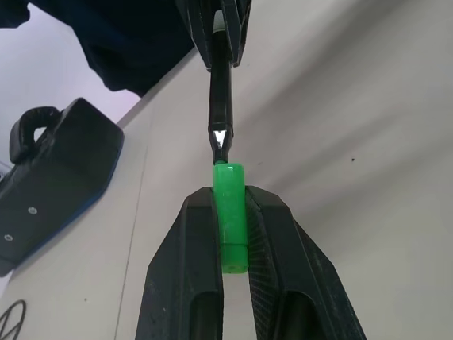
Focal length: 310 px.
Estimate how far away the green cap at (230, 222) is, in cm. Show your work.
Actual span ~ 3.3 cm
Edges: (227, 163), (233, 274)
Apparent span = sqrt((233 - 227)**2 + (274 - 163)**2) = 111 px
Depth = focal length * actual span / apparent span = 310 * 3.3 / 111 = 9.2 cm
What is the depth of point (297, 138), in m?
0.23
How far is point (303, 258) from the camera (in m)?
0.07
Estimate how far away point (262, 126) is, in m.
0.28
